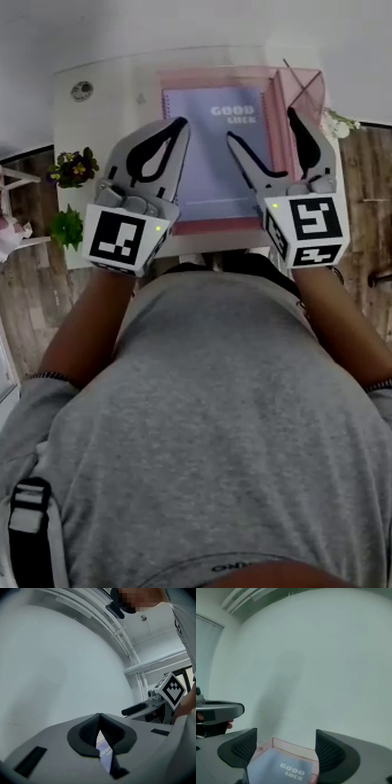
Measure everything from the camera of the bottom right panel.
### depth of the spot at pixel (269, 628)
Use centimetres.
59.4

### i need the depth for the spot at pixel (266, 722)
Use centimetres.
45.7

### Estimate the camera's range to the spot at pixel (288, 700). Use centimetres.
43.8

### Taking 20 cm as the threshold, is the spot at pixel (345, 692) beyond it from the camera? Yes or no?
yes

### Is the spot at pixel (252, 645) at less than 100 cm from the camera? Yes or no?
yes

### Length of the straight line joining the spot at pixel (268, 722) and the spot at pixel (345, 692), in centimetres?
51.4

